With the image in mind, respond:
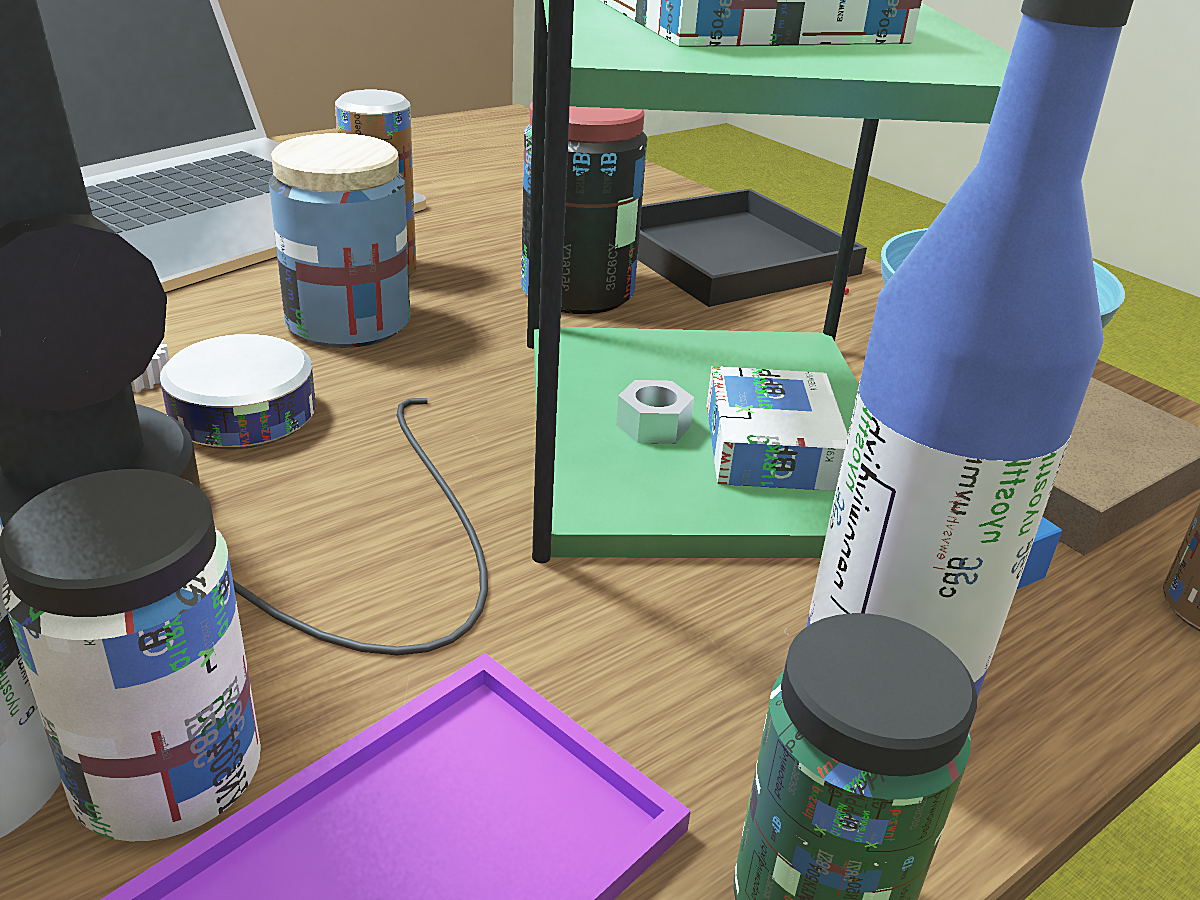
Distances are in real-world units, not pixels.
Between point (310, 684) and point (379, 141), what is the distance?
395 millimetres

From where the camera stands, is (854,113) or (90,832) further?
(854,113)

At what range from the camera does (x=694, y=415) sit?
635 millimetres

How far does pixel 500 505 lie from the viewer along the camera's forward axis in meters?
0.57

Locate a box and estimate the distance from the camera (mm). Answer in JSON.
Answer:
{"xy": [775, 428], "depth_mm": 571}

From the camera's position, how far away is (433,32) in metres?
2.41

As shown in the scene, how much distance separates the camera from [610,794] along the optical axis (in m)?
0.41

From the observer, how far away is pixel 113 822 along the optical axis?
0.37 meters

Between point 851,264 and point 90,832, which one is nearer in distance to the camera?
point 90,832

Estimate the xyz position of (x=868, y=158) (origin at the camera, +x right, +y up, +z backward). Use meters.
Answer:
(0.172, 0.187, -0.672)

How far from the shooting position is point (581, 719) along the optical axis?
44.4 centimetres

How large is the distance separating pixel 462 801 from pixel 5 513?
0.849 feet

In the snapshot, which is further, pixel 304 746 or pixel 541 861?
pixel 304 746

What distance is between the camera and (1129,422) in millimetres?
628

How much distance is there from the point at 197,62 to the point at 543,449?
0.73 m

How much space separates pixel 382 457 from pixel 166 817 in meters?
0.27

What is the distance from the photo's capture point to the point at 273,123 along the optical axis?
227.9 cm

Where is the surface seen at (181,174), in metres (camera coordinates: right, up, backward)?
(-0.378, 0.249, -0.947)
